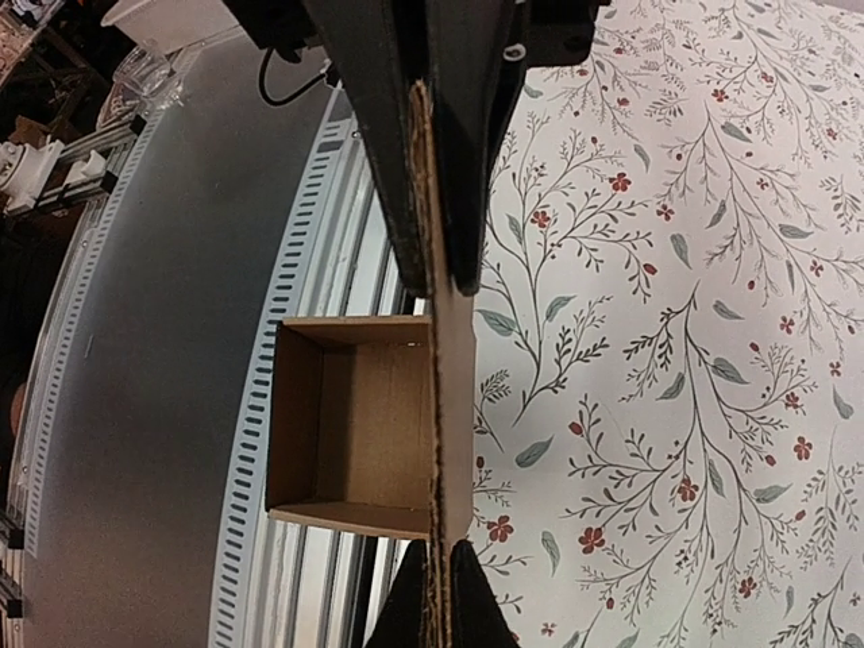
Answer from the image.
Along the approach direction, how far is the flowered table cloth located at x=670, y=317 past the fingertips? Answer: Roughly 0.216 m ahead of the tips.
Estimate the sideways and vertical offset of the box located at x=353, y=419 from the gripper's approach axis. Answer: The sideways and vertical offset from the gripper's axis to the box located at x=353, y=419 is 0.050 m to the left and 0.083 m down.
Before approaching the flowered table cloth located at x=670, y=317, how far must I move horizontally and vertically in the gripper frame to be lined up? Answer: Shift 0.172 m to the right and 0.039 m down.
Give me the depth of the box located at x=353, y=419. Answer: About 0.276 m.
